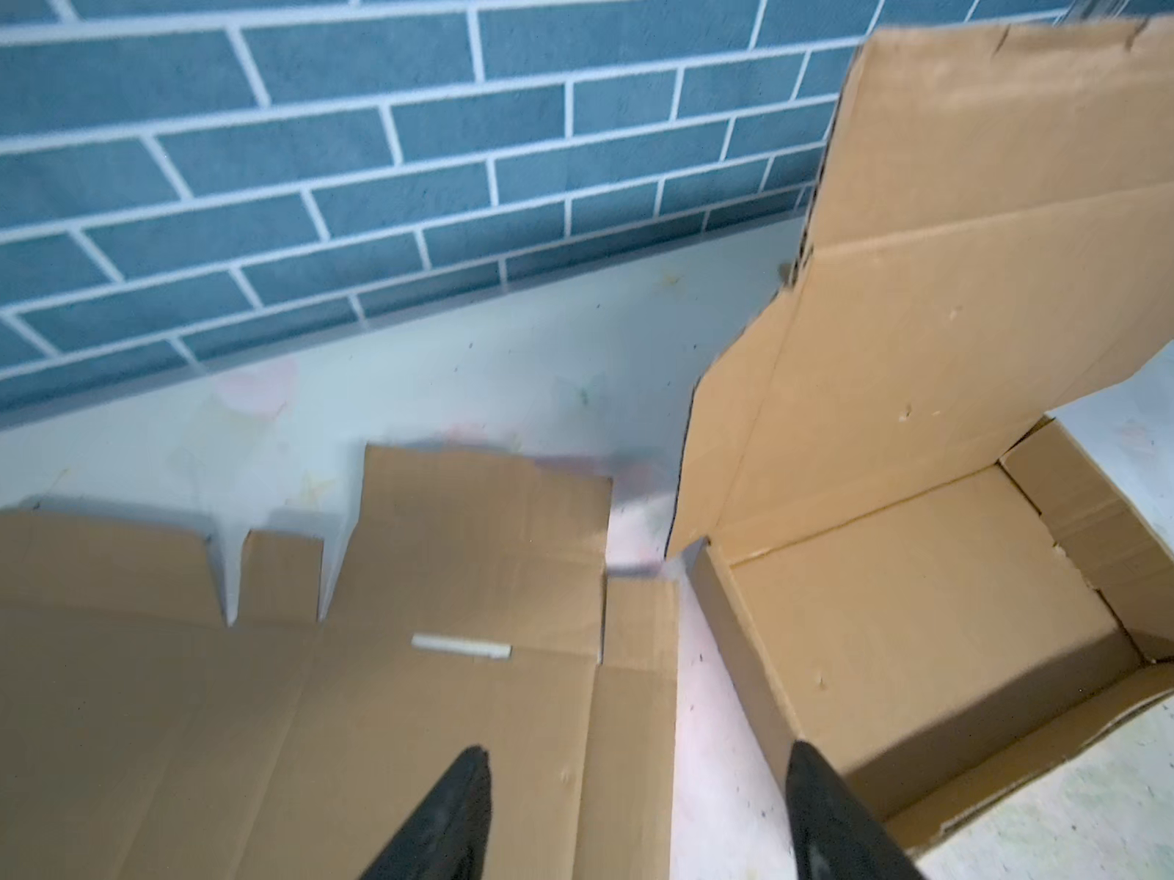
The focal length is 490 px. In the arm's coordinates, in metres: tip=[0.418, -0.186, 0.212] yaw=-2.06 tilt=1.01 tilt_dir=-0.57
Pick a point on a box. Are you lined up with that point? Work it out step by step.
Box: pixel (953, 609)
Going straight down, the gripper lands at: (582, 787)
Gap right in the picture ≈ 0.249 m
Gap up in the picture ≈ 0.096 m
Picture right, in the arm's axes = (cos(yaw), sin(yaw)) = (cos(-2.06), sin(-2.06)) = (-0.470, -0.883)
Picture up, in the arm's axes = (-sin(yaw), cos(yaw)) = (0.883, -0.470)
Move = gap right × picture right + gap up × picture up = 0.249 × (-0.470, -0.883) + 0.096 × (0.883, -0.470) = (-0.032, -0.265) m
Target = tip + move = (0.418, -0.186) + (-0.032, -0.265) = (0.386, -0.451) m
Distance to move = √((-0.032)² + (-0.265)²) = 0.267 m
Lined up (within 0.02 m)? 0.267 ≥ 0.02, so no
